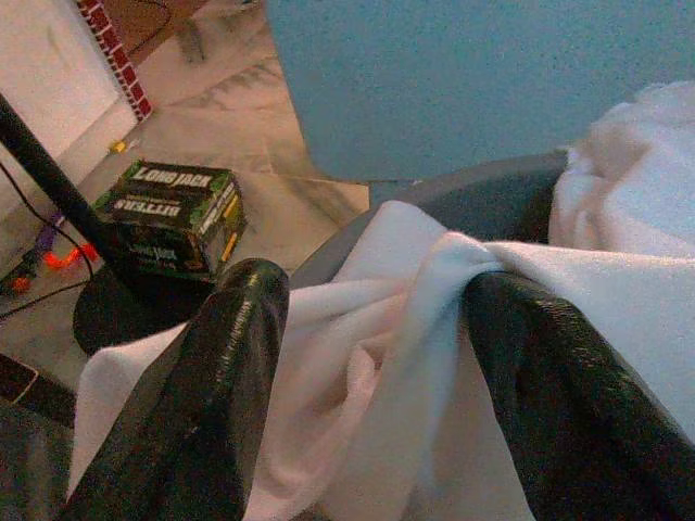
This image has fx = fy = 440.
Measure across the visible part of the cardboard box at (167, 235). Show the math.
Real size: about 24.0 cm
Opposite edges: (164, 274), (174, 165)
Size in the image = sqrt((174 - 164)^2 + (274 - 165)^2) = 109 px
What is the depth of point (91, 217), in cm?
74.3
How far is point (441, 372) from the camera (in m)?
0.094
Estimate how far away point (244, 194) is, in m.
1.089
